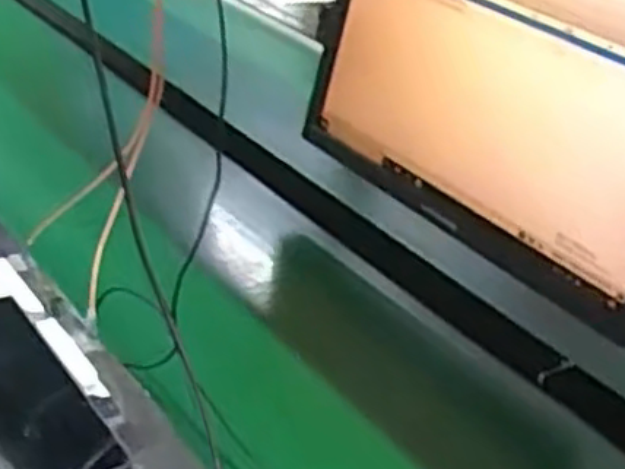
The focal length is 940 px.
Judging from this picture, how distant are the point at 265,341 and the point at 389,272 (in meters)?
0.19

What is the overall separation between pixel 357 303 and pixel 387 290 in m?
0.03

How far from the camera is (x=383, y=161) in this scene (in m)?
0.86

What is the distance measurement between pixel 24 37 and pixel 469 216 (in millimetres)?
625

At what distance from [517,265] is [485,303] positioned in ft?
0.25

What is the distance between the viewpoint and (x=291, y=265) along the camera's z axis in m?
0.91

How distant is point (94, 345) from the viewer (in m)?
0.61

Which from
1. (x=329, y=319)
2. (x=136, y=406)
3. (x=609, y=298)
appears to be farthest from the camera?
(x=329, y=319)

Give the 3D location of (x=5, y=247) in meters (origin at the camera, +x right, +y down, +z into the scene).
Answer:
(-0.229, 0.010, 0.681)

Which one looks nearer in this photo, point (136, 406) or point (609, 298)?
point (136, 406)

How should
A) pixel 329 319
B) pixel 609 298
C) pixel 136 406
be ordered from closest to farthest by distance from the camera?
1. pixel 136 406
2. pixel 609 298
3. pixel 329 319

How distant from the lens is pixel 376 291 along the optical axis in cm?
88.3

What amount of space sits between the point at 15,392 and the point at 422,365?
1.363 feet

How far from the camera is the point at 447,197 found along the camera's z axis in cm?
82.8

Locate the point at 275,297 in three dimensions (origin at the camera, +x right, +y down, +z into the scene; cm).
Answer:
(-3.7, 6.0, 91.6)

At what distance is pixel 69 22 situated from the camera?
1.18 m

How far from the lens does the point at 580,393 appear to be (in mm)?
784

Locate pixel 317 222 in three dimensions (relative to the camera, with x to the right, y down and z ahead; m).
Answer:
(0.003, -0.011, 0.895)

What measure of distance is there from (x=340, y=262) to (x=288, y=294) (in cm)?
6.2

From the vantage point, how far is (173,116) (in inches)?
38.51

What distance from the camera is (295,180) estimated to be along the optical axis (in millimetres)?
942

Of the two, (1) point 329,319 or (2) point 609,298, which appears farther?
(1) point 329,319
